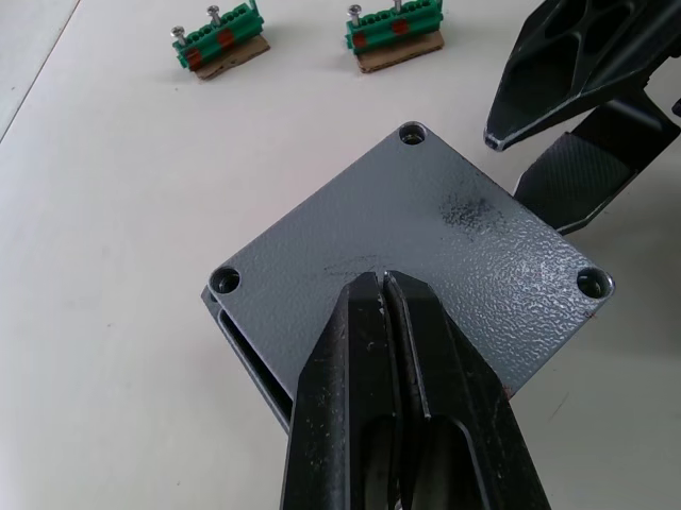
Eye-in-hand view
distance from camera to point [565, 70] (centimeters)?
10.5
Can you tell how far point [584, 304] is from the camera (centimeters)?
9.6
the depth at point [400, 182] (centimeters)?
11.5
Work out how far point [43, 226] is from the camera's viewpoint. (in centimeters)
19.3
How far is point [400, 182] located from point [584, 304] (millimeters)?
54
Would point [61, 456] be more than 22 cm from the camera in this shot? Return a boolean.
False
